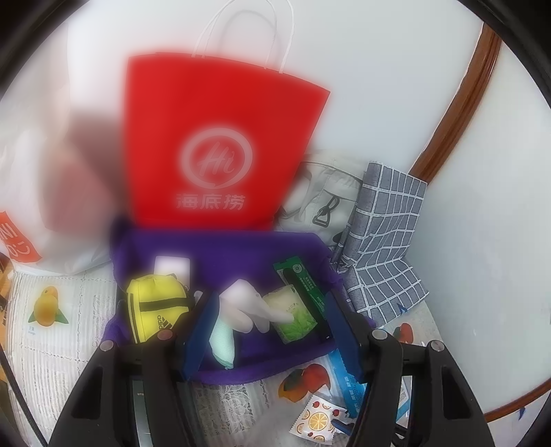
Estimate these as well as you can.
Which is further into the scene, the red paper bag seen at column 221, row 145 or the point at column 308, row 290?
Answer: the point at column 308, row 290
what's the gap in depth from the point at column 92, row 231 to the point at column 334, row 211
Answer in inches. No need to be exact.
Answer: 7 inches
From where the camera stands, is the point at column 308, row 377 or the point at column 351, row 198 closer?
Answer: the point at column 308, row 377
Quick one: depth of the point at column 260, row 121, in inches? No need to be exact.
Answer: 8 inches
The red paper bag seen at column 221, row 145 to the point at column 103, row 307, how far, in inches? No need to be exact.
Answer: 10 inches
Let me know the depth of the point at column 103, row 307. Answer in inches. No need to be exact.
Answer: 8 inches
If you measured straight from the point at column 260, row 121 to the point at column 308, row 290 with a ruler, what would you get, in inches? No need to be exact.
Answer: 10 inches
